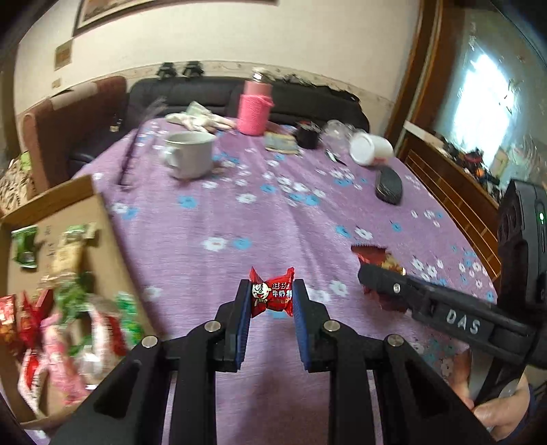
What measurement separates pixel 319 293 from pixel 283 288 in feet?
0.358

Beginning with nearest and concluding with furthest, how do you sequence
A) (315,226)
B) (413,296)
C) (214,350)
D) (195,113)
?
(214,350) < (413,296) < (315,226) < (195,113)

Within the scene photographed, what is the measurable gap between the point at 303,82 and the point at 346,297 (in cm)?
162.4

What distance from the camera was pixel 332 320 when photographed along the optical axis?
80 millimetres

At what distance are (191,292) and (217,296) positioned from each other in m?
0.027

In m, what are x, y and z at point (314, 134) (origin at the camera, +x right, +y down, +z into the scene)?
(0.111, -0.250, 0.503)

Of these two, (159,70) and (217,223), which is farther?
(159,70)

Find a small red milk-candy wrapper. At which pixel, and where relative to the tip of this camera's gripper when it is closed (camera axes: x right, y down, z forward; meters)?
(272, 294), offset (0.001, 0.003, -0.011)

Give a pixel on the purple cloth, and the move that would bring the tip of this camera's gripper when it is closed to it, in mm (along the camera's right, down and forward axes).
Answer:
(274,223), offset (3, -44, 153)

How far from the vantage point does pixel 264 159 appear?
0.413 meters

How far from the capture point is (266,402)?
0.128 meters

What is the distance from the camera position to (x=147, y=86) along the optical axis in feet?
3.500

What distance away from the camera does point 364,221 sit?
1.078ft

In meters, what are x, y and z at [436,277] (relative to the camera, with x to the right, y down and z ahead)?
(0.271, 0.078, 0.263)

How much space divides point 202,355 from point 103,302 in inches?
6.17

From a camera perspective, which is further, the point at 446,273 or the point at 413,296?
the point at 446,273

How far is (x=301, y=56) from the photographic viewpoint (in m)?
1.211

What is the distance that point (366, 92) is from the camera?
1400 millimetres

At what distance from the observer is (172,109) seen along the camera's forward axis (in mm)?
1165
